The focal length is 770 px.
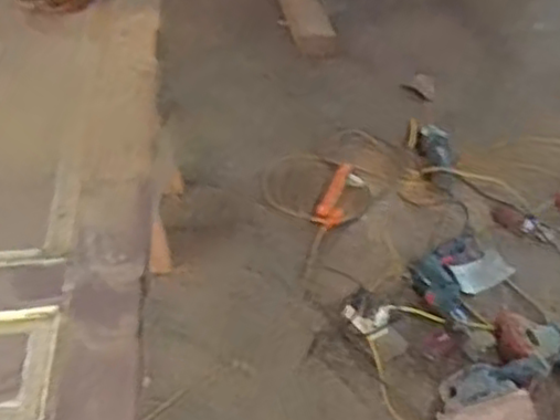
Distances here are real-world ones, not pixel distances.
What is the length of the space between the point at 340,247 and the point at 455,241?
1.033ft

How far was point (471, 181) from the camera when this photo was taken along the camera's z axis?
2.229 meters

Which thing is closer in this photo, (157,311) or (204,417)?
(204,417)

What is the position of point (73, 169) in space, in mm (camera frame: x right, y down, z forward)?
(-305, -58, 1141)

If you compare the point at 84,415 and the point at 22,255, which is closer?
the point at 84,415

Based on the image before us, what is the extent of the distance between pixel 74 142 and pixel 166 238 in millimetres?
894

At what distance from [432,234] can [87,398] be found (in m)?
1.390

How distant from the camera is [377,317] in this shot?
180.5 centimetres

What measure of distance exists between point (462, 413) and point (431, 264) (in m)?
0.475

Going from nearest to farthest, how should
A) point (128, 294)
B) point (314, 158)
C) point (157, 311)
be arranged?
point (128, 294), point (157, 311), point (314, 158)

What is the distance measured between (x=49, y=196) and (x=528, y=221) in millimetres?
1442

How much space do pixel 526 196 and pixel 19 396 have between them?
5.571ft

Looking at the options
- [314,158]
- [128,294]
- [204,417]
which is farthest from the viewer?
[314,158]

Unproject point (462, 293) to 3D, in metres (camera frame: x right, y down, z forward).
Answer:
(0.451, 0.208, 1.878)

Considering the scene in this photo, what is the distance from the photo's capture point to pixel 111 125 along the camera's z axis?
1191 mm

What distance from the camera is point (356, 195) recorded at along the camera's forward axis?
2.196 m

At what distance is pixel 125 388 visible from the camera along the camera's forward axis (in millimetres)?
814

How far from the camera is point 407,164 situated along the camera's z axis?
2.285 metres

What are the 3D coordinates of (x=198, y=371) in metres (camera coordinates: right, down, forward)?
(-0.195, 0.389, 1.810)

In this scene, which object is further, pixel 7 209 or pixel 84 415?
pixel 7 209

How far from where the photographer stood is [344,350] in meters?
1.829

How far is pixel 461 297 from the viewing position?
1863mm

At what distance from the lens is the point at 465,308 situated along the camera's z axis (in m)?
1.832
